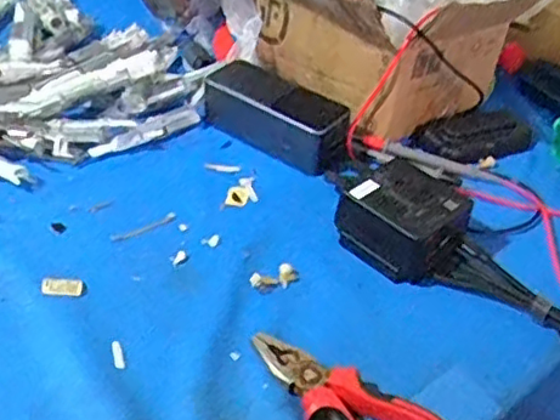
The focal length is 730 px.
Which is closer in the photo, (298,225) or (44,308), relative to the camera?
(44,308)

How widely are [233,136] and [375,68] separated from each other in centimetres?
14.2

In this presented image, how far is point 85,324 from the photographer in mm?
480

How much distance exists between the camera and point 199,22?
79.0 centimetres

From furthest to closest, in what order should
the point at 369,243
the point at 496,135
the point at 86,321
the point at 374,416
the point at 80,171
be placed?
the point at 496,135
the point at 80,171
the point at 369,243
the point at 86,321
the point at 374,416

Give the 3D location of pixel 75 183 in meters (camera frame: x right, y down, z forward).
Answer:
(-0.165, -0.021, 0.596)

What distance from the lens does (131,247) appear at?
54.3 centimetres

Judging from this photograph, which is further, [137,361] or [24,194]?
[24,194]

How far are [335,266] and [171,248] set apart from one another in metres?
0.123

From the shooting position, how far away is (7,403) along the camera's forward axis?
0.428 metres

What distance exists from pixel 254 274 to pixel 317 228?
6.8 cm

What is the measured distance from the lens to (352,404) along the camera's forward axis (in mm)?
430

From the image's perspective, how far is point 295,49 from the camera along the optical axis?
2.295ft

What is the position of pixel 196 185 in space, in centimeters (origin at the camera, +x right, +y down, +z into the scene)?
(-6.9, -2.1, 60.6)

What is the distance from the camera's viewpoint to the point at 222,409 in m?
0.440

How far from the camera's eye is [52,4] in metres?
0.782

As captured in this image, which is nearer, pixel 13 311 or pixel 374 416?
pixel 374 416

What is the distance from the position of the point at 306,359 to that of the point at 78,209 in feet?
0.756

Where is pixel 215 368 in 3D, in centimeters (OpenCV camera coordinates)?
(-4.1, 10.1, 46.3)

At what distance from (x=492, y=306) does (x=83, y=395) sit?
0.286 m

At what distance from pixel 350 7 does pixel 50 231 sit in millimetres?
283

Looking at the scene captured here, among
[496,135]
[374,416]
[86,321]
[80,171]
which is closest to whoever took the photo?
[374,416]

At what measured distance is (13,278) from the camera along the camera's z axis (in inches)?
19.89
